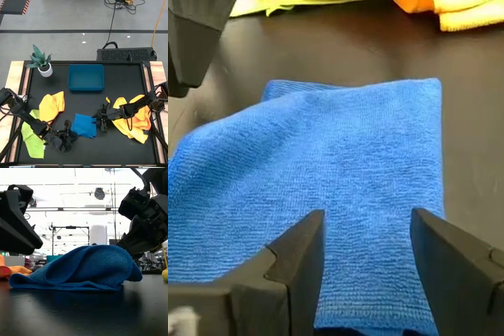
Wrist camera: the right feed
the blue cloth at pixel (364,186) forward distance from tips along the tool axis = 48 mm
